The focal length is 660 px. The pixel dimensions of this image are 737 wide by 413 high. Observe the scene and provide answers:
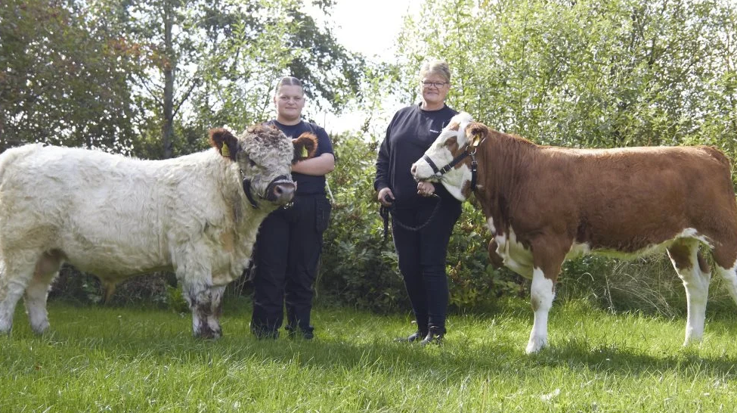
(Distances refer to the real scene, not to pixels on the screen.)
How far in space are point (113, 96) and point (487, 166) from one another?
22.3 ft

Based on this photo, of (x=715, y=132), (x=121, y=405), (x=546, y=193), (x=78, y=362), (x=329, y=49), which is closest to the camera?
(x=121, y=405)

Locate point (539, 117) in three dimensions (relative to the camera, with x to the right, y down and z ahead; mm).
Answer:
(2218, -1152, 8426)

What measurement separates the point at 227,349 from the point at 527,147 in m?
2.95

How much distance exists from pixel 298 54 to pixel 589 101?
13.4ft

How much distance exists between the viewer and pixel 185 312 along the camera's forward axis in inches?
340

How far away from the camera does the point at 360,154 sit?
30.7ft

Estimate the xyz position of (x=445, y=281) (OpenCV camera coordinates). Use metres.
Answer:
(0.67, 0.65, 5.70)

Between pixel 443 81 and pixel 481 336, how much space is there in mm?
2524

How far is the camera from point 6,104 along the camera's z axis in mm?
9013

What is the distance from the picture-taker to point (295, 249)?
5668 millimetres

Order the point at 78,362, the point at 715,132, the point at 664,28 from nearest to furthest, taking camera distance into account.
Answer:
the point at 78,362, the point at 715,132, the point at 664,28

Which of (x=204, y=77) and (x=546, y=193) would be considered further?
(x=204, y=77)

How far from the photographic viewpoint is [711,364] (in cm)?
476

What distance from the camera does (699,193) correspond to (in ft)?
17.5

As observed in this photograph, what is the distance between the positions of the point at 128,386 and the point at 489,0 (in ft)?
38.6

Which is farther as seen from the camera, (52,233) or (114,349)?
(52,233)

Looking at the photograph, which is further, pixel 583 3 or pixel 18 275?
pixel 583 3

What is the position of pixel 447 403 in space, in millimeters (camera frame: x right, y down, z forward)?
(436, 1078, 3598)

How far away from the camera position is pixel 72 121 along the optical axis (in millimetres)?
10090

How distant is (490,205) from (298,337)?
1967mm

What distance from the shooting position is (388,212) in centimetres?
619

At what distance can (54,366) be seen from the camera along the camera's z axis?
13.1 ft
